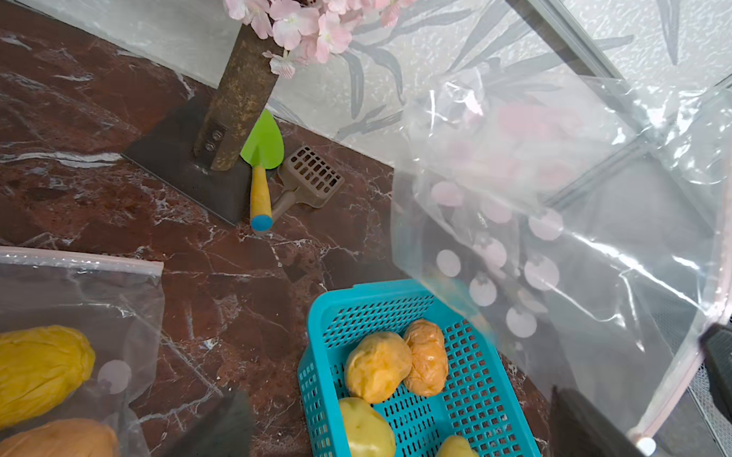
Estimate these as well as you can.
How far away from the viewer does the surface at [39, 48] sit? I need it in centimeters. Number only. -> 44.1
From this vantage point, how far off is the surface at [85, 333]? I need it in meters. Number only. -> 0.341
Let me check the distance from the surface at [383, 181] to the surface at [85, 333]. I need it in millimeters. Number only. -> 483
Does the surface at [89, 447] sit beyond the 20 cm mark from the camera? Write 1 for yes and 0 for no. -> 1
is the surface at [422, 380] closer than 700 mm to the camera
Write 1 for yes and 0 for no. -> 1
